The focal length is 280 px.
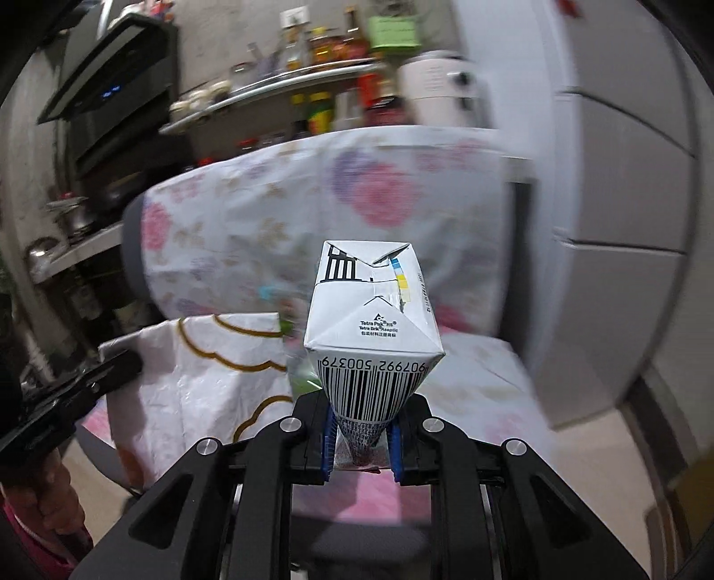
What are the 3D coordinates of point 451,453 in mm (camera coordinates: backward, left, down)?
(-65, -25, 41)

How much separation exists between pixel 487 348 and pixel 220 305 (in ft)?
1.647

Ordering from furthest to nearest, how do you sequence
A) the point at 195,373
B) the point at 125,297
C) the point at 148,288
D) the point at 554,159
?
the point at 125,297 → the point at 148,288 → the point at 554,159 → the point at 195,373

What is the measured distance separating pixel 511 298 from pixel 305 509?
0.643 metres

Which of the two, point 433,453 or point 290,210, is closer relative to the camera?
point 433,453

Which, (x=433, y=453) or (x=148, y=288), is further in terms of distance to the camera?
(x=148, y=288)

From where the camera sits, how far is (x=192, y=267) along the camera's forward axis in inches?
18.64

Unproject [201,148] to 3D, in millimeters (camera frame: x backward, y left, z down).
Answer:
(-801, 605, -596)

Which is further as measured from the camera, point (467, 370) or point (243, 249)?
point (243, 249)

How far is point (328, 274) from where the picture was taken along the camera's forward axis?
0.250 feet

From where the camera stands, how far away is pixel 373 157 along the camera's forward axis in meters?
0.407

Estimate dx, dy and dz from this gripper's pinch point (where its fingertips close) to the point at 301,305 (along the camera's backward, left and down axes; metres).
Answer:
(-0.365, 0.107, -0.034)

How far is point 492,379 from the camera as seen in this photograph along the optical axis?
0.341 m

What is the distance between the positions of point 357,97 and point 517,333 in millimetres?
801

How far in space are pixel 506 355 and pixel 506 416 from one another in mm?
127

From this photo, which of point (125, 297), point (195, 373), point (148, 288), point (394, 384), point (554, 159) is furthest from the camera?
point (125, 297)

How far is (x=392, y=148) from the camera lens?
1.309ft

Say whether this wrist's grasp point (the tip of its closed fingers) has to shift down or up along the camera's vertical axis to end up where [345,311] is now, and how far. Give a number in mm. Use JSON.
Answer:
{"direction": "up", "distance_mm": 35}

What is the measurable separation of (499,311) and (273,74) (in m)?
0.907

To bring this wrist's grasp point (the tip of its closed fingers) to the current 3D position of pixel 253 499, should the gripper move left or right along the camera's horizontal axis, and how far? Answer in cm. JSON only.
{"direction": "left", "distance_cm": 2.6}

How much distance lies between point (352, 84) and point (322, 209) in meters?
0.575

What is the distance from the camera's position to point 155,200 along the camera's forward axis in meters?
0.463

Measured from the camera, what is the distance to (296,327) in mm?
506

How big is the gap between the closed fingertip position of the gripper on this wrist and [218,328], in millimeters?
110

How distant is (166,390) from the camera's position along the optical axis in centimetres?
12.8

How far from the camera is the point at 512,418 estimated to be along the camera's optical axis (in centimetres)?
27.5

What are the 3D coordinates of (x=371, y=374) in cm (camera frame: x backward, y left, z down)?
(-6.3, -0.3, 1.6)
